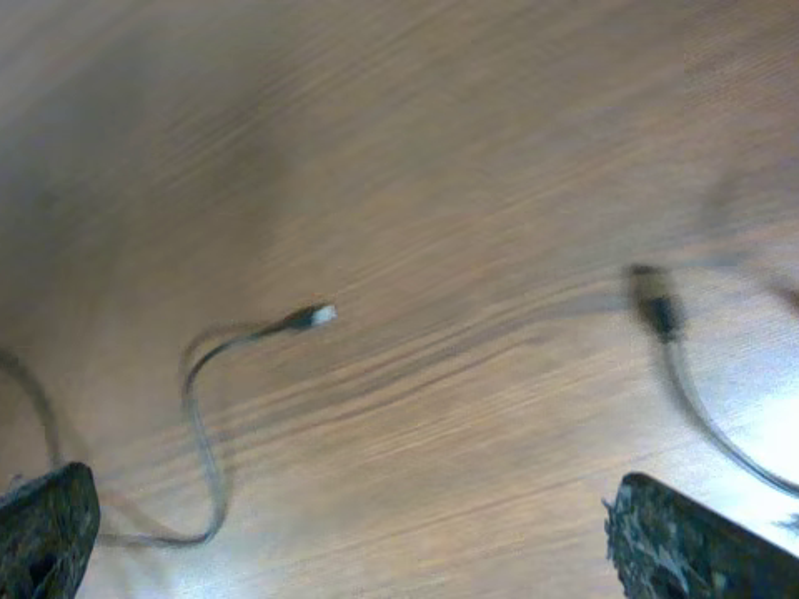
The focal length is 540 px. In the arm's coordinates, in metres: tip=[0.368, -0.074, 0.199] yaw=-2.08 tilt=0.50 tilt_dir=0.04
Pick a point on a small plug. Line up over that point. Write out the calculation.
Small plug: pixel (651, 282)
Where the gripper would land: (468, 357)
Error right in the image ~ 0.092 m
Error up in the image ~ 0.041 m
Image right, in the arm's axes = (cos(yaw), sin(yaw)) = (cos(-2.08), sin(-2.08)) = (-0.487, -0.873)
Image up, in the arm's axes = (-sin(yaw), cos(yaw)) = (0.873, -0.487)
Move = error right * image right + error up * image up = 0.092 * (-0.487, -0.873) + 0.041 * (0.873, -0.487) = (-0.009, -0.100) m
New position = tip + move = (0.368, -0.074) + (-0.009, -0.100) = (0.359, -0.174) m
Length of the move = sqrt((-0.009)**2 + (-0.100)**2) = 0.100 m
Lined up already (within 0.02 m)? 0.100 >= 0.02, so no
